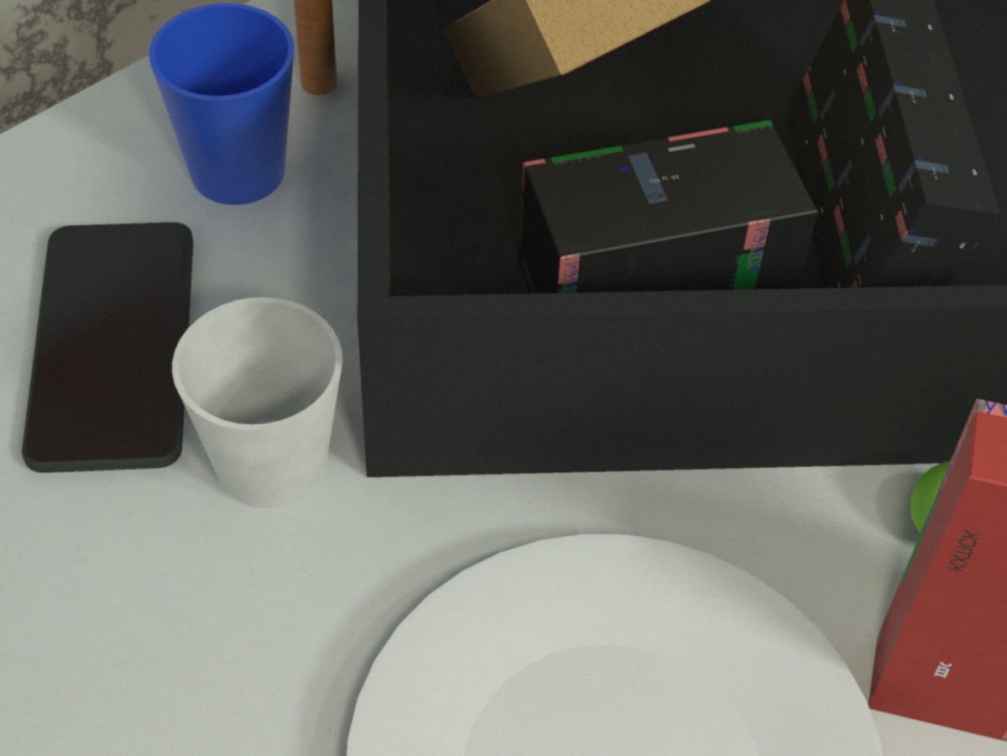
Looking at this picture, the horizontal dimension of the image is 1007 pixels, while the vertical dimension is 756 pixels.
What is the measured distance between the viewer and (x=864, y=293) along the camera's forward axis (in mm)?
744

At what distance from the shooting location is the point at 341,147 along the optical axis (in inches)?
37.74

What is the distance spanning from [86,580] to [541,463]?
220 millimetres

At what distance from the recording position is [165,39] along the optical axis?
886 mm

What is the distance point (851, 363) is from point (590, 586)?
15.6cm

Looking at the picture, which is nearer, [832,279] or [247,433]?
[247,433]

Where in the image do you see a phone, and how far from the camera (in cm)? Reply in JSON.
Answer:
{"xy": [109, 349], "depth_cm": 85.4}

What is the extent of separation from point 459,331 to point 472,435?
0.256 feet

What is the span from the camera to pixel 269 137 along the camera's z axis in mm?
893

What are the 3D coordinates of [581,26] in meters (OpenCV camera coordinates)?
(0.035, -0.157, 0.758)

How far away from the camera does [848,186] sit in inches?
34.67

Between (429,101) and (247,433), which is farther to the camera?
(429,101)

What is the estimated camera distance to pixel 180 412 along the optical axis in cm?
83.2

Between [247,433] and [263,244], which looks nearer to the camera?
[247,433]

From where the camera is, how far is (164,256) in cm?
89.3

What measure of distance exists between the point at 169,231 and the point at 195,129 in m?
0.060

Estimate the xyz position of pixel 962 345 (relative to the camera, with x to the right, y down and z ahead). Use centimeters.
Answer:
(20.7, -1.5, 76.2)

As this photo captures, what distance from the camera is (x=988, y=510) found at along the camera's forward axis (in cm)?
62.1
